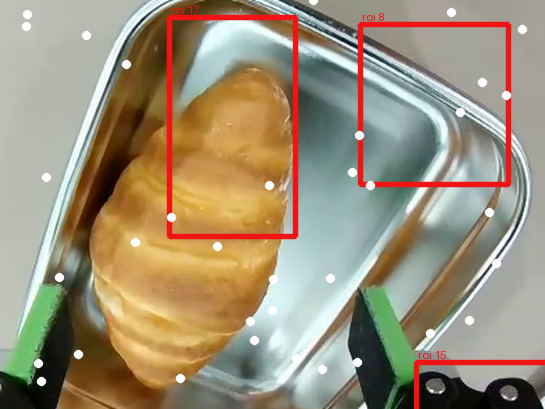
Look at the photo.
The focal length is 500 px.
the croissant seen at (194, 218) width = 63 millimeters.
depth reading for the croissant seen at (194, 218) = 163 millimeters.
